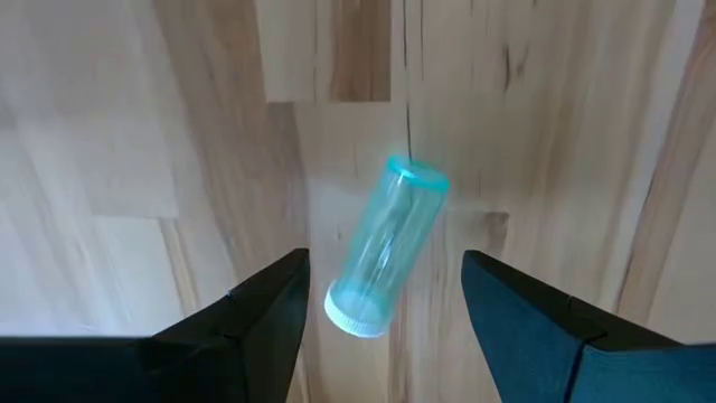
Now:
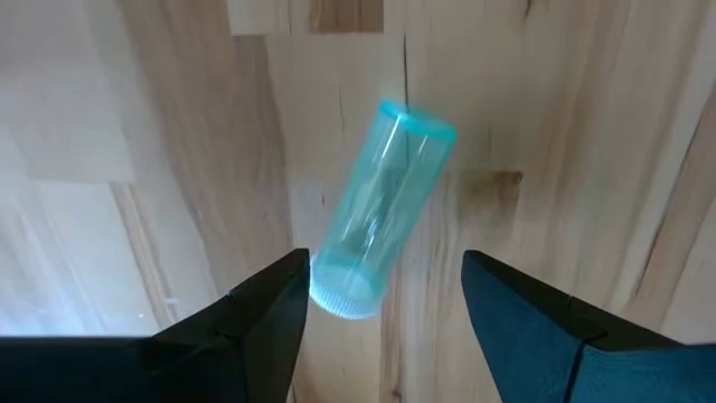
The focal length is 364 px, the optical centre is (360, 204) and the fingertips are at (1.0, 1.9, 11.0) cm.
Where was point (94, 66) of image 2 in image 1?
[150, 122]
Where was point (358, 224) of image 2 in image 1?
[369, 256]
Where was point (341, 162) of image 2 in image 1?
[355, 204]
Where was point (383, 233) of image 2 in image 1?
[391, 264]
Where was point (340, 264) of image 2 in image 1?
[354, 291]
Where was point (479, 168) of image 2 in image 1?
[471, 209]
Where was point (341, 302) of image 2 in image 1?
[355, 324]
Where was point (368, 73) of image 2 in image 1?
[378, 133]
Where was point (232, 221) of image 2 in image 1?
[260, 250]
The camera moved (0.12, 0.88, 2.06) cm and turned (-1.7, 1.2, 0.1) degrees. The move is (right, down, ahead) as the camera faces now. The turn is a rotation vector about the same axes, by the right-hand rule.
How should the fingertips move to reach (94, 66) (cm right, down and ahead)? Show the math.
Match in image 1: (150, 122)
Lens distortion: small
Corrected for the turn = (150, 122) rotated by (1.7, -1.2, -0.1) degrees = (138, 110)
Shift in x = 138 − 94 = 44 px
Pixels from centre = 138 − 360 = -222 px
Depth = (focal length × move right − pixels from centre × move ahead) / shift = (364 × 0.12 − (-222) × 2.06) / 44 = (43.68 − (-457.32)) / 44 = 501 / 44 = 11.4 cm
Right of the camera ≈ -8.5 cm
Down from the camera ≈ -4.4 cm
Offset = (right, down, depth) − fingertips = (-8.5, -4.4, 11.4) − (1.0, 1.9, 11.0) = (-9.5, -6.3, 0.4) cm
If I closed now, would that point be between the fingertips? no
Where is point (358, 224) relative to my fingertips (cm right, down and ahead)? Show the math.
Match in image 1: (369, 256)
Lens distortion: small
Corrected for the turn = (369, 256) rotated by (1.7, -1.2, -0.1) degrees = (361, 245)
Shift in y = 245 − 224 = 21 px
Pixels from centre = 245 − 204 = 41 px
Depth = (focal length × move down − pixels from centre × move ahead) / shift = (364 × 0.88 − 41 × 2.06) / 21 = (320.32 − 84.46) / 21 = 235.86 / 21 = 11.2 cm
Right of the camera = (x − centre x) × depth / focal length = (358 − 360) × 11.2 / 364 = -0.1 cm
Down from the camera = (y − centre y) × depth / focal length = (224 − 204) × 11.2 / 364 = 0.6 cm
Offset = (right, down, depth) − fingertips = (-0.1, 0.6, 11.2) − (1.0, 1.9, 11.0) = (-1.1, -1.3, 0.2) cm
If I closed now, would that point be between the fingertips? maybe
